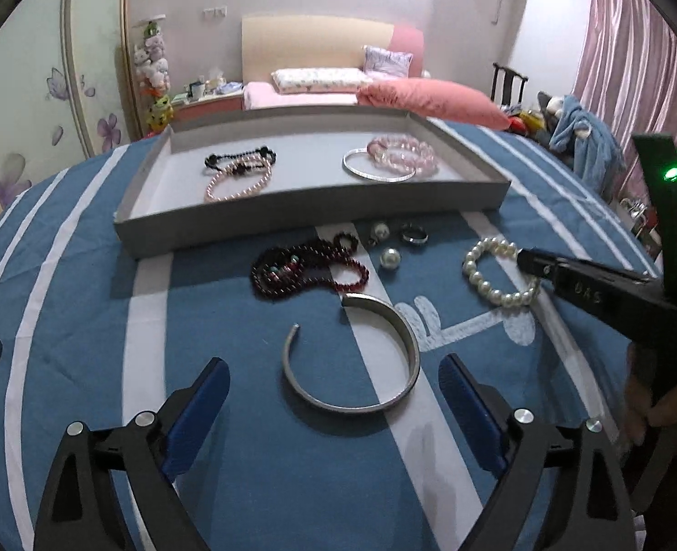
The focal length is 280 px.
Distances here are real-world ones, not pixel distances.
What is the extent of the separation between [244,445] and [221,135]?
31.7cm

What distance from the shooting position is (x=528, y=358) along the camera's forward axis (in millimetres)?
138

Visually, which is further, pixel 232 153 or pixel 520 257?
pixel 232 153

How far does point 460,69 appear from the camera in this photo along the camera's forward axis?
199.7 cm

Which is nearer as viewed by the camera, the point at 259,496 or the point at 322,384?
the point at 259,496

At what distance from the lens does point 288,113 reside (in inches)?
11.84

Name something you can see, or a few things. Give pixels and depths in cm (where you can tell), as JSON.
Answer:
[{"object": "grey tray", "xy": [290, 214], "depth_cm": 17.7}, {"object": "open silver cuff", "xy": [351, 355], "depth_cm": 13.5}, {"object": "dark ring", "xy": [414, 235]}, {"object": "black bead bracelet", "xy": [240, 159]}, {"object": "table", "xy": [62, 305]}, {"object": "thin silver bangle", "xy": [372, 170]}]

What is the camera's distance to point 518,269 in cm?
18.9

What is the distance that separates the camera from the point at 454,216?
8.78 inches

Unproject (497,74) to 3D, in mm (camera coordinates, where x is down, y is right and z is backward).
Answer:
(-1784, 1410, -1709)

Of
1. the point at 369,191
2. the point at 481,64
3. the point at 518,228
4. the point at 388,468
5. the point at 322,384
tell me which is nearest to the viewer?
the point at 388,468

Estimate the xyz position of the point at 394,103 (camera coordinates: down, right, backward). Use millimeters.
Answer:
(-756, 247, -1053)

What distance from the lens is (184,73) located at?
142.3 cm

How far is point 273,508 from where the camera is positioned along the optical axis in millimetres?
83

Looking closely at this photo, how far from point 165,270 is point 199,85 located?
200.6 centimetres

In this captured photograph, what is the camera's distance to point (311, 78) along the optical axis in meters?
1.48

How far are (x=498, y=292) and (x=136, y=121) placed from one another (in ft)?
7.85

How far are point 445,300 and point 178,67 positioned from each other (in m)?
2.29
